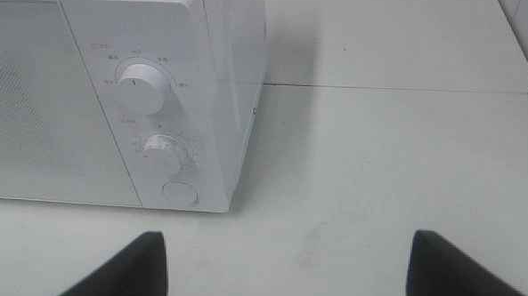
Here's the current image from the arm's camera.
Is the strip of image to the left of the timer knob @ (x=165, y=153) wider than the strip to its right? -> No.
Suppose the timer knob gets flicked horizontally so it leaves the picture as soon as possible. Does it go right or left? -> Left.
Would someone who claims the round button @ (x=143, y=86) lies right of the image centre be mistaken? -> Yes.
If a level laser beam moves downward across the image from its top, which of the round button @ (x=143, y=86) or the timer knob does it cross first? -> The round button.
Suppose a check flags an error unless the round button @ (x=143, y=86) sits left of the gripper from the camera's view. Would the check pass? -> Yes.
